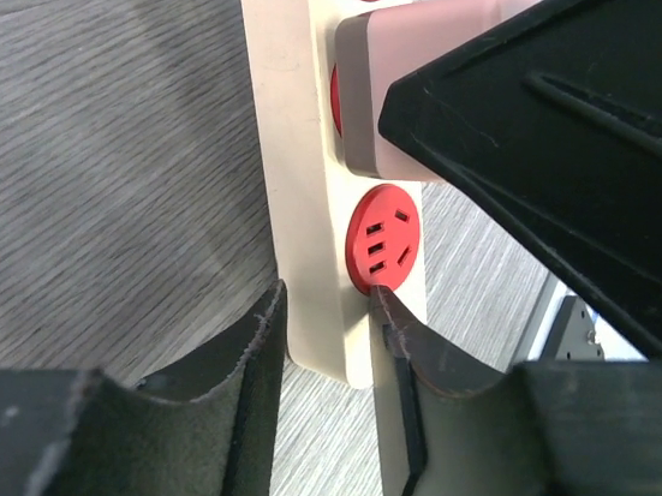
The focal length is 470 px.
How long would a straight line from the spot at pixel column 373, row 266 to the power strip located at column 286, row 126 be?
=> 49mm
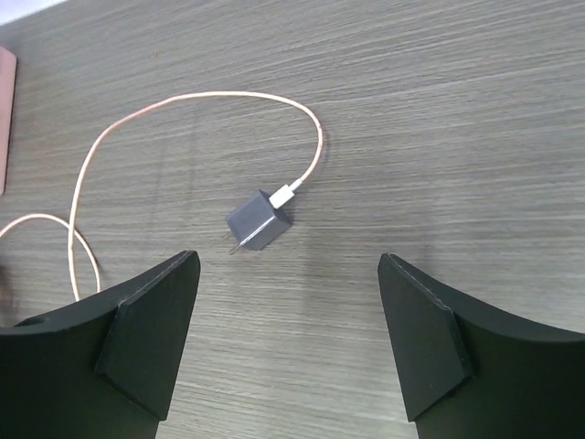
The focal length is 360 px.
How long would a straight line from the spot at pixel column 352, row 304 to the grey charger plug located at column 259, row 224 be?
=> 81mm
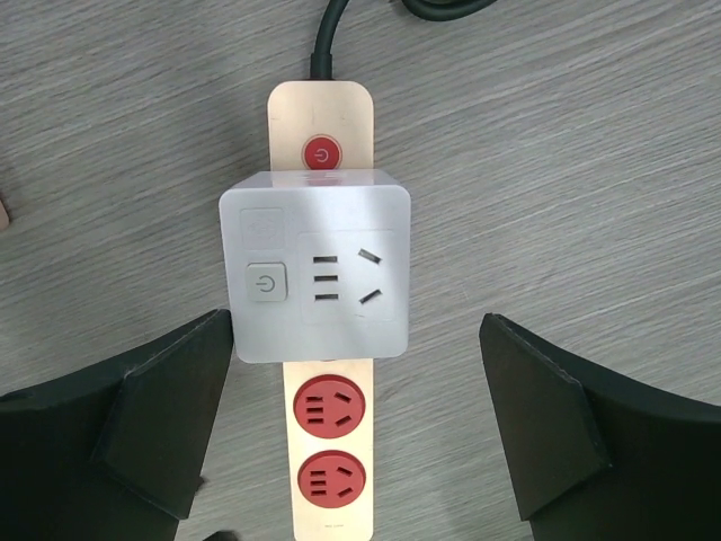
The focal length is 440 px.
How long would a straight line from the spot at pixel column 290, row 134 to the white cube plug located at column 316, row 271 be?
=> 78mm
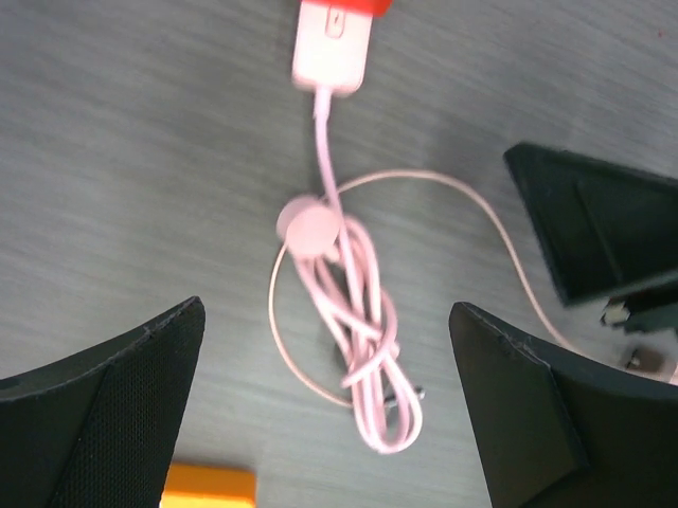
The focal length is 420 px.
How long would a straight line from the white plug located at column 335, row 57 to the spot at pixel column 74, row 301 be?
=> 228mm
